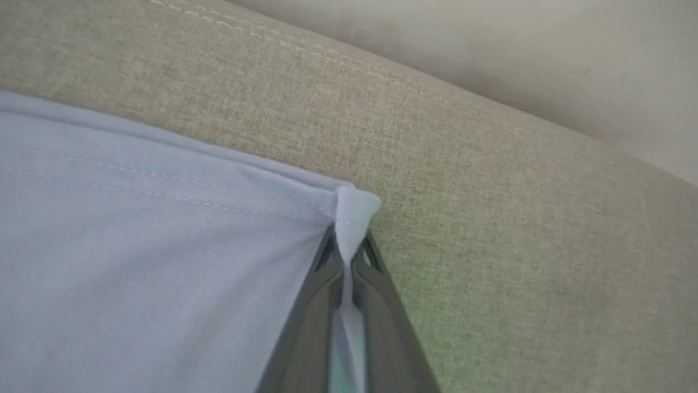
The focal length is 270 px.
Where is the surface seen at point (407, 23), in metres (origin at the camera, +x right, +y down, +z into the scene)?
(0.047, -0.133, 0.204)

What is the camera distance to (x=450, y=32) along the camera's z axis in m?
0.203

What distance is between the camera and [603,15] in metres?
0.159

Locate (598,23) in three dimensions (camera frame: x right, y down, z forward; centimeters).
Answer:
(16.5, -11.3, 16.4)

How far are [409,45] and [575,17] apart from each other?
0.112m

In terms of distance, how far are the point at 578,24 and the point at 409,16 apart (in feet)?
0.369

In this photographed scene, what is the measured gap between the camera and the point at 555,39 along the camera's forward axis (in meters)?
0.182

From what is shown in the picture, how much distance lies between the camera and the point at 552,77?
0.220 meters

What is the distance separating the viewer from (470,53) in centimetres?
21.8

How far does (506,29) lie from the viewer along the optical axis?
0.607 feet

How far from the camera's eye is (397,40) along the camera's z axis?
0.217 meters

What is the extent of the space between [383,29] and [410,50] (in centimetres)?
2.9

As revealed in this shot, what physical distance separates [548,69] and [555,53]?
2.0cm

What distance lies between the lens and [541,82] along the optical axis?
0.229m

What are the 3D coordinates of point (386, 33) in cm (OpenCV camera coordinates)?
(3.2, -13.1, 21.4)

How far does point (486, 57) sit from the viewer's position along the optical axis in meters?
0.218
